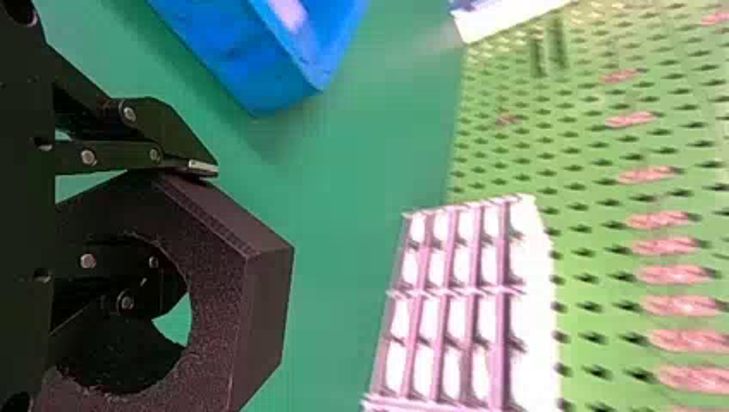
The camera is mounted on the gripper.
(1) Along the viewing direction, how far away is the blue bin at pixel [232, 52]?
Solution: 14.1 inches.
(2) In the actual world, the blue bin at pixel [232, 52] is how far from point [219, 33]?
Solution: 0.8 inches.
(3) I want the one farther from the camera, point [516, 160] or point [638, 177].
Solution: Point [516, 160].
